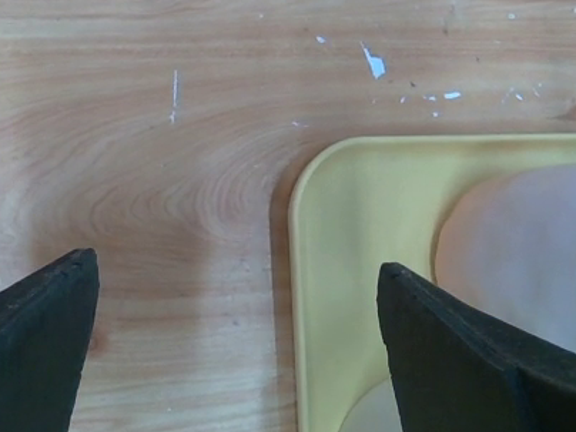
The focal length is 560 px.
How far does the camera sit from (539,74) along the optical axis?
0.942 feet

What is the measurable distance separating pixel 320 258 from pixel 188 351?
68 millimetres

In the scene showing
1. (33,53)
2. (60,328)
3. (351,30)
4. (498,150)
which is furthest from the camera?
(498,150)

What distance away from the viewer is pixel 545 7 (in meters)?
0.289

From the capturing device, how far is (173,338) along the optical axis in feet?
0.739

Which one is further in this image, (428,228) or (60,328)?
(428,228)

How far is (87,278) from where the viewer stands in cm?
13.6

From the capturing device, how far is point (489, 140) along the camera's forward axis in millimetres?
271

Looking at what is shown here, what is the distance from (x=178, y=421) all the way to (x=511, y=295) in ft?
0.453

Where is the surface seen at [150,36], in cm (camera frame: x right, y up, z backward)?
(-5.7, 7.4, -22.3)

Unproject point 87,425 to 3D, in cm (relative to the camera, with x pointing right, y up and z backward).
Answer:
(-7.9, -8.2, -21.4)

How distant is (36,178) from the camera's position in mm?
208

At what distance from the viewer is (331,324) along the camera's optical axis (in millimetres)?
245

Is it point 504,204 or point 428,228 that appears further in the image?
point 428,228

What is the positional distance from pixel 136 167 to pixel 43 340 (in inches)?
4.88

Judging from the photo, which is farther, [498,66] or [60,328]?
[498,66]

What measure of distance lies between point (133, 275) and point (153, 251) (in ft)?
0.041

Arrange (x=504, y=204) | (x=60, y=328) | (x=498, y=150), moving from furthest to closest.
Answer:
(x=498, y=150) > (x=504, y=204) > (x=60, y=328)

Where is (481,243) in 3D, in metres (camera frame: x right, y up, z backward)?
(0.077, -0.011, -0.232)

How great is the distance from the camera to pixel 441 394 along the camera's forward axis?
4.15 inches

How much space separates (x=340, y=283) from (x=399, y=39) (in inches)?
4.56

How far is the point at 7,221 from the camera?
0.670 ft

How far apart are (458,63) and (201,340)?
0.176 meters
